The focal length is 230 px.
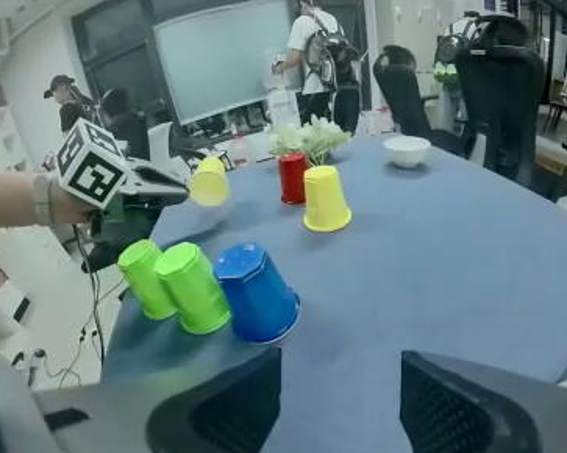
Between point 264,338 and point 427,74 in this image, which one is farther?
point 427,74

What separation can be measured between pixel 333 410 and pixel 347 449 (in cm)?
3.1

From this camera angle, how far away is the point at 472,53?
24.87 inches

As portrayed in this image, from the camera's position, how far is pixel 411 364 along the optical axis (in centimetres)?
7.0

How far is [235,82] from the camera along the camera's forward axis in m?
2.855

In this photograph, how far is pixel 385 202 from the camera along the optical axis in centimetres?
36.7

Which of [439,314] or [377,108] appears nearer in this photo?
[439,314]

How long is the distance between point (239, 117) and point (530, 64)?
125.71 inches

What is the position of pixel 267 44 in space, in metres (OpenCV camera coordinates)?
(-0.301, -2.286, 2.652)

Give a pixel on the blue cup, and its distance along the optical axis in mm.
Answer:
[256, 291], 202 mm

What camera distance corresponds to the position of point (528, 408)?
0.090 ft

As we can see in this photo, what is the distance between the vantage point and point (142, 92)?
2.708 meters

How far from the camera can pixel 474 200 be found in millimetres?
305

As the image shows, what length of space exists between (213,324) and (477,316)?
0.273 metres

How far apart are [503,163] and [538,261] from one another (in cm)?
90.6

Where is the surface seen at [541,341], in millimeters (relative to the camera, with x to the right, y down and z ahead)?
(222, 103, 116)

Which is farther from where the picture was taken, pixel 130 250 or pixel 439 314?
pixel 130 250

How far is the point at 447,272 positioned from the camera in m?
0.217
